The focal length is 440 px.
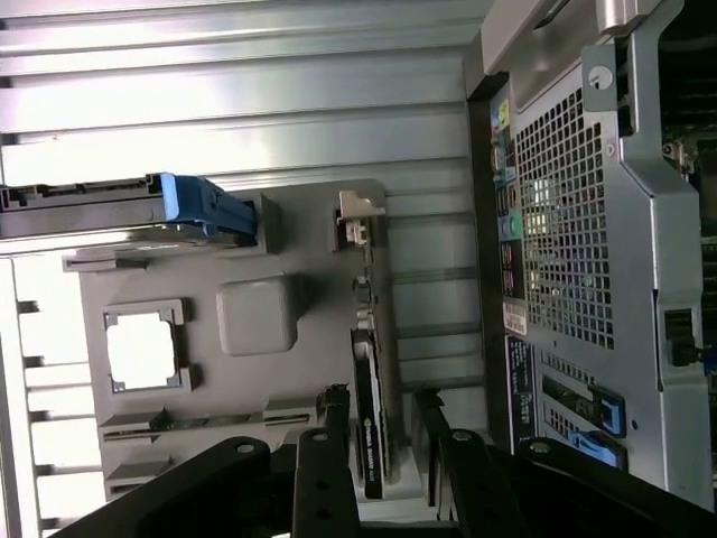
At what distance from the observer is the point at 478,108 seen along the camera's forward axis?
292 millimetres

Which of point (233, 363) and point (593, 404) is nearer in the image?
point (593, 404)

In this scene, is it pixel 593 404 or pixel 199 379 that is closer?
pixel 593 404

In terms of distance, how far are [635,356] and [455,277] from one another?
0.512 feet

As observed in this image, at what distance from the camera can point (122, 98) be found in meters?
0.310

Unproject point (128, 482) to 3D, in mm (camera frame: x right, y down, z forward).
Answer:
(-149, 135, 283)

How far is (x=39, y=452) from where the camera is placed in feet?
1.055

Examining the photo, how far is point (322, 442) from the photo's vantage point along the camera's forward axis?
10.3 centimetres

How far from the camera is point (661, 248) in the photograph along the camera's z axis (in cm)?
14.7

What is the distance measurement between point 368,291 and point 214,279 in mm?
126

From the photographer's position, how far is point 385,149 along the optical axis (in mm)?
309

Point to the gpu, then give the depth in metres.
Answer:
(368, 425), 0.236 metres

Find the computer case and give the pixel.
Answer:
(573,224)

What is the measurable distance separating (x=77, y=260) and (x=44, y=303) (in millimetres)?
93

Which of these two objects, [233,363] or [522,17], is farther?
[233,363]

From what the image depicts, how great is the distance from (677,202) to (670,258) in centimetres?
1.9

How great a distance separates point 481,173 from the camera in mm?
294

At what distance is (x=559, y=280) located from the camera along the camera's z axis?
0.219 metres

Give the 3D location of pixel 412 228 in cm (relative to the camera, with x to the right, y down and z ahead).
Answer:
(3.9, -3.3, 31.1)
